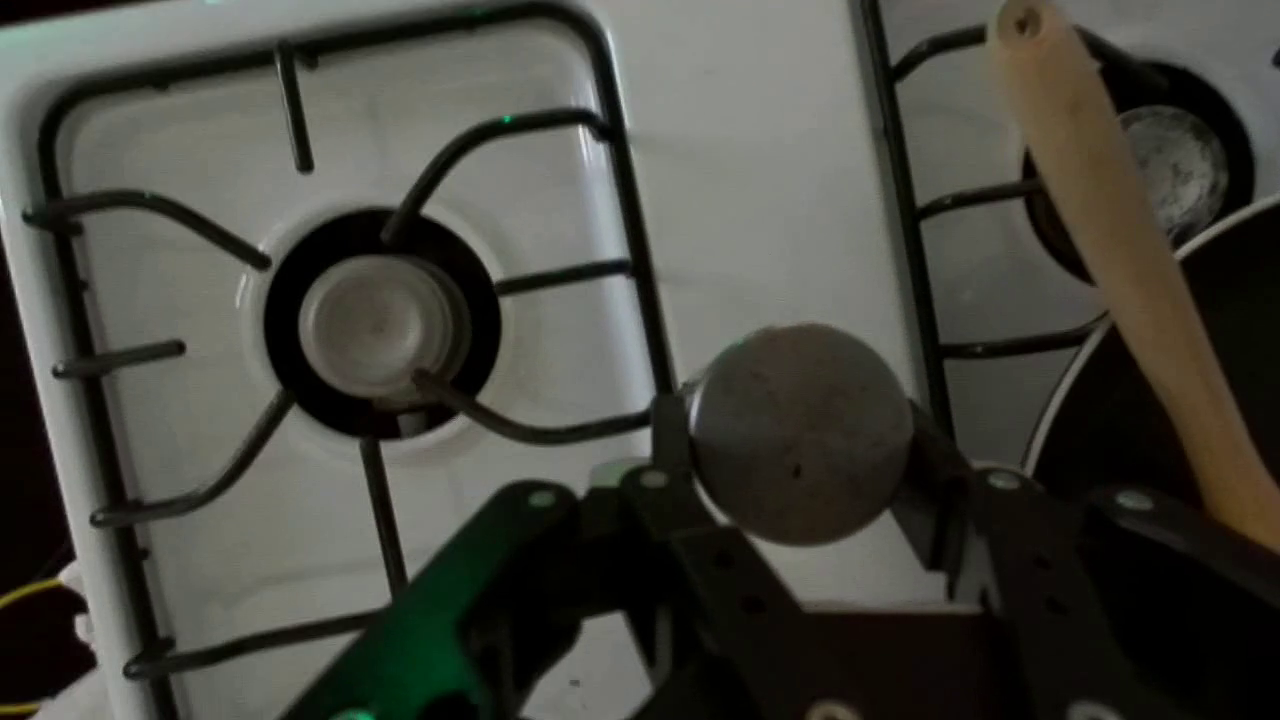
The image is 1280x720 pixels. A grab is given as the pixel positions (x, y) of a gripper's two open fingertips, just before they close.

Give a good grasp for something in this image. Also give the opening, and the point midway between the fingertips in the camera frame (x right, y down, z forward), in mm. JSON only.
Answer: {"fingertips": [[522, 454], [537, 381]], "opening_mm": 31, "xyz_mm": [-47, 23, 298]}

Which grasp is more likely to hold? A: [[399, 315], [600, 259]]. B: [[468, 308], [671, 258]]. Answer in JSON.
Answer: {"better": "B", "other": "finger_hits_object"}

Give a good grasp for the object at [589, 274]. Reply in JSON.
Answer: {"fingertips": [[562, 244], [574, 314]]}

